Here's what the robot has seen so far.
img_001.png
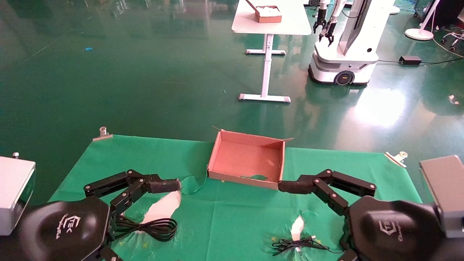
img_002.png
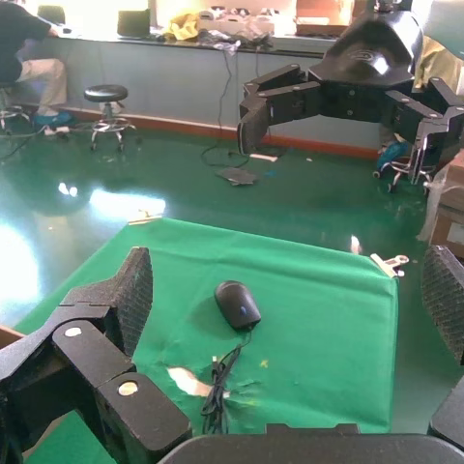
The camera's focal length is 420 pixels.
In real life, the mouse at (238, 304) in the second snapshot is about 3.7 inches long.
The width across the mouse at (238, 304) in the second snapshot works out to 2.3 inches.
